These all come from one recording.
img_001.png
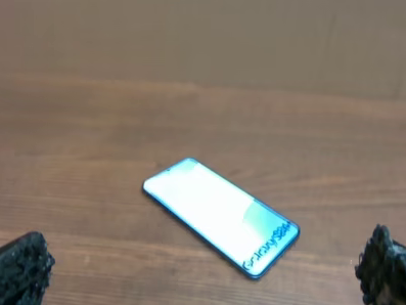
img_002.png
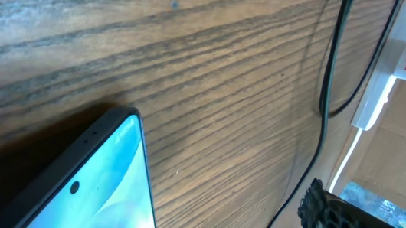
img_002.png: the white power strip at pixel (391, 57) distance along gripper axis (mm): 288
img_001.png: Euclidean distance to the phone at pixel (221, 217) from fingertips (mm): 234
